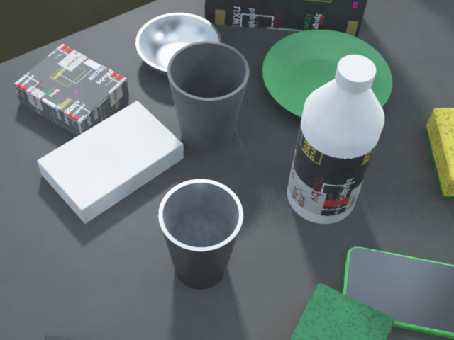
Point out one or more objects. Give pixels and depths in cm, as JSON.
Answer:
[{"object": "bowl", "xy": [172, 37], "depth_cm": 77.2}]

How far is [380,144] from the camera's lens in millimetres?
699

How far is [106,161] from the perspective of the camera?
640 mm

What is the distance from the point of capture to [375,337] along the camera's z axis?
0.528 metres

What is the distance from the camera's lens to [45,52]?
76.0 centimetres

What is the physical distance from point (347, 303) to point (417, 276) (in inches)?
3.63

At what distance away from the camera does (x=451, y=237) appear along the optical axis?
63.3 centimetres

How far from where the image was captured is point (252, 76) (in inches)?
29.52

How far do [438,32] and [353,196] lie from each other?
0.310m

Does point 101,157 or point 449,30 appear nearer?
point 101,157

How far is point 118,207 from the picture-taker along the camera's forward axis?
0.639m

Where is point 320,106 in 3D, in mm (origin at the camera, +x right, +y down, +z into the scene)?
(78, -53, 537)

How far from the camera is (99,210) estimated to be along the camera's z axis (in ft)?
2.062

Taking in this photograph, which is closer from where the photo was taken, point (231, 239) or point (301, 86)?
point (231, 239)

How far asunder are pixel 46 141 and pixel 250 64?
250 mm

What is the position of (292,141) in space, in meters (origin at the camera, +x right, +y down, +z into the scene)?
(0.070, -0.031, 0.696)

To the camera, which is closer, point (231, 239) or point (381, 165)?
point (231, 239)

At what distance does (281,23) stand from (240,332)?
39.3 centimetres
